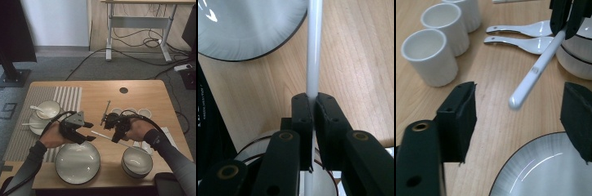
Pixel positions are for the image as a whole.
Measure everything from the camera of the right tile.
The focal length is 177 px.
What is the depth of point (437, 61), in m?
0.239
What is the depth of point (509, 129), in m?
0.244
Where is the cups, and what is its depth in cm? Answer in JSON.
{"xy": [430, 57], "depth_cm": 22.8}
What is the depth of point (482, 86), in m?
0.283
